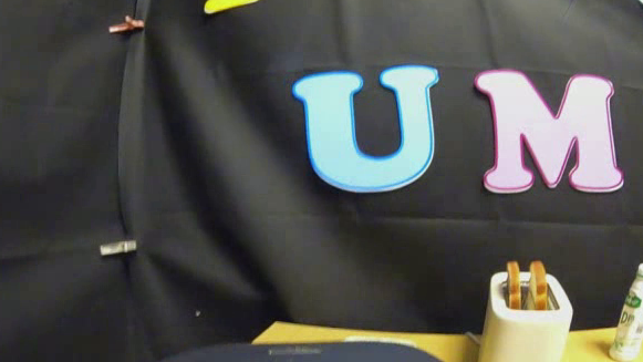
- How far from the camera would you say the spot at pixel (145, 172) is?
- ~91.1 cm
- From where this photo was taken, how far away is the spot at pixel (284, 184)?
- ~82.7 cm
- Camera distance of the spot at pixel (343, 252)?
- ~79.6 cm
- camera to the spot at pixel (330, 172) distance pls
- ~80.0 cm
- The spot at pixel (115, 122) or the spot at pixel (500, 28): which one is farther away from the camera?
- the spot at pixel (115, 122)
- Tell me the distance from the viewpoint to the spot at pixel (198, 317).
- ~87.6 cm
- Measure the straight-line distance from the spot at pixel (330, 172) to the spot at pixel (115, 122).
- ~63.0 cm
